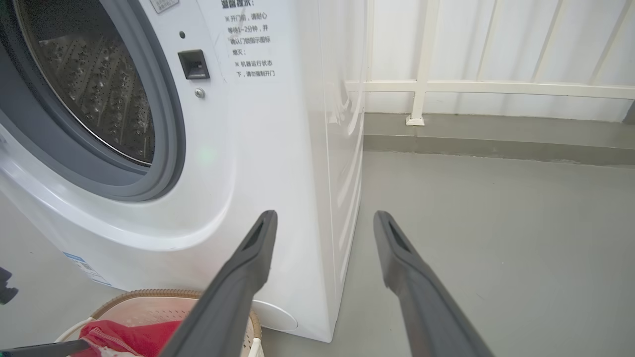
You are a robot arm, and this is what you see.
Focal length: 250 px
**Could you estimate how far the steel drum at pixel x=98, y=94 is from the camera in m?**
0.434m.

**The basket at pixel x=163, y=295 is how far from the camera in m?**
0.370m.

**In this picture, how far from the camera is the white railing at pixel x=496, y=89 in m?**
0.822m.

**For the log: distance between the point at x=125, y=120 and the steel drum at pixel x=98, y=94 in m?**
0.059m.

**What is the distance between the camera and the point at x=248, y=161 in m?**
0.201m.

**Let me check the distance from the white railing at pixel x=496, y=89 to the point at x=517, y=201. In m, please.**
0.409m.

